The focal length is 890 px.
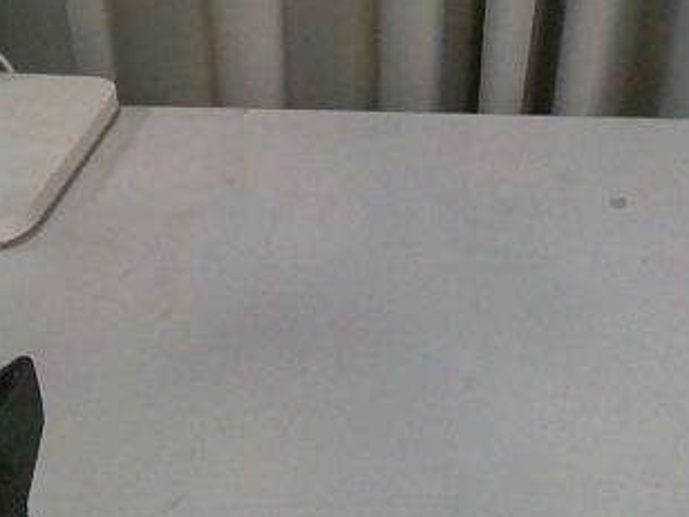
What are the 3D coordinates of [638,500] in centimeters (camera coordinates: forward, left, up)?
(30.2, -9.6, -7.9)

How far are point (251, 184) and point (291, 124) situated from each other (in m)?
0.07

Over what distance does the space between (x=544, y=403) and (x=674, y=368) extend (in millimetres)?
57

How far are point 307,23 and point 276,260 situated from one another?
21.4cm

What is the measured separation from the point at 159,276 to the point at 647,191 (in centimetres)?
24.8

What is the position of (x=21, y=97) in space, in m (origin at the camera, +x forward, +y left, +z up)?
(0.510, 0.190, 0.094)

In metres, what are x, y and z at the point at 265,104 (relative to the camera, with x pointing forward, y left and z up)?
(0.577, 0.052, 0.101)

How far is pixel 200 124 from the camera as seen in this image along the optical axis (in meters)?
0.52

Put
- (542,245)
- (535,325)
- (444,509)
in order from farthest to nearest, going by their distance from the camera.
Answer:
1. (542,245)
2. (535,325)
3. (444,509)

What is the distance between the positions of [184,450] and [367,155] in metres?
0.22

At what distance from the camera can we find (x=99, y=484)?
307 millimetres

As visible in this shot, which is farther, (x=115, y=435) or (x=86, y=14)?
(x=86, y=14)

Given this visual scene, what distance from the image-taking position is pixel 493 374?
350mm

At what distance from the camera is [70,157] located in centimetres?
45.6

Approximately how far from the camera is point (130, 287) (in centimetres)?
39.4

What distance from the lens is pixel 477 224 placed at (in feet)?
1.43

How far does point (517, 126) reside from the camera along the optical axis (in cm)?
52.0

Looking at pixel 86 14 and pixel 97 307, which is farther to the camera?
pixel 86 14

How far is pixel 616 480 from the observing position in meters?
0.31

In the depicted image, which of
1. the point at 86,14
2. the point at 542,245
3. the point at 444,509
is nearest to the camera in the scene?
the point at 444,509

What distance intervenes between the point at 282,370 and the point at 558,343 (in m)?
0.11

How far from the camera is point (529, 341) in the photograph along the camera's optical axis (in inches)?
14.41

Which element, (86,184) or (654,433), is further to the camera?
(86,184)
